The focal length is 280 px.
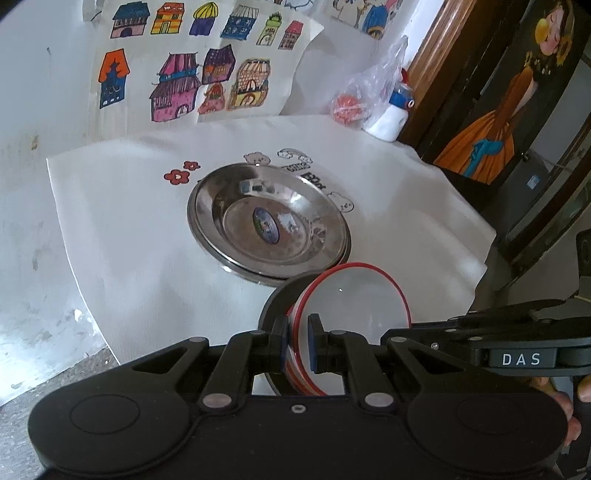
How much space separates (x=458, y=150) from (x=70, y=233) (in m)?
1.20

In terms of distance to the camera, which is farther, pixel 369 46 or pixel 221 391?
pixel 369 46

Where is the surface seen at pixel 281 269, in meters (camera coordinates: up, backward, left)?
(-0.012, -0.235, 0.014)

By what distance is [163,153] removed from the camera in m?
0.32

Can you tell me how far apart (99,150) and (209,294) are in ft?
0.86

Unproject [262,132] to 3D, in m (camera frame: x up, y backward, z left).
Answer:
(0.211, -0.439, 0.062)

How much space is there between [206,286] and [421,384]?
0.636 ft

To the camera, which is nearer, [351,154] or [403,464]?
[403,464]

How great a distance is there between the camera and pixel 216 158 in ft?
1.14

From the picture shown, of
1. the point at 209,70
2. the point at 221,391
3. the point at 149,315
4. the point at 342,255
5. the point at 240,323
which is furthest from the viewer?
the point at 209,70

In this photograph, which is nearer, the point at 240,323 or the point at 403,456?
the point at 403,456

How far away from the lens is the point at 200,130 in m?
0.38

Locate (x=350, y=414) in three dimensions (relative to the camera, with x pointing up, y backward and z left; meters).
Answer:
(-0.036, -0.055, -0.012)

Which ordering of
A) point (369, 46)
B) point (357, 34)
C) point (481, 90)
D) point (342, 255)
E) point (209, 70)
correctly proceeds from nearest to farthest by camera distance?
point (342, 255) < point (209, 70) < point (357, 34) < point (369, 46) < point (481, 90)

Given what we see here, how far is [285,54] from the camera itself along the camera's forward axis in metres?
0.40

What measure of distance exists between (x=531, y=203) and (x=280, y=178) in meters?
2.22

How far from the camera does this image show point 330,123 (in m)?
0.58

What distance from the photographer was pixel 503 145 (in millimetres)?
970

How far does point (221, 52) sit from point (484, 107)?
3.166 feet

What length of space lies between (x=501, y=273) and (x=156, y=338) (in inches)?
95.51

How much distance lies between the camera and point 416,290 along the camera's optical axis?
0.32 meters

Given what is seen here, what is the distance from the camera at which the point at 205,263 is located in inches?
9.30

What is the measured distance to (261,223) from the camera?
28.5 cm
